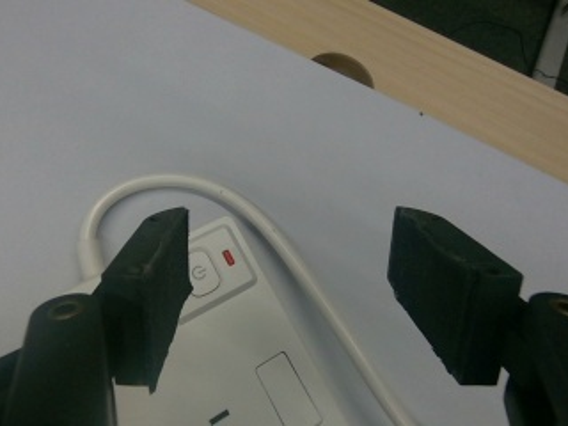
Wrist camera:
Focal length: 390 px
Q1. Camera-to-spot at pixel (410, 362) range? (Unit: cm)
A1. 18.5 centimeters

Q2. How do the spot at pixel (558, 63) and the spot at pixel (23, 313) compare, which is closer to the camera?
A2. the spot at pixel (23, 313)

Q3. i need the depth for the spot at pixel (151, 199)
(Unit: cm)
A3. 18.6 centimeters

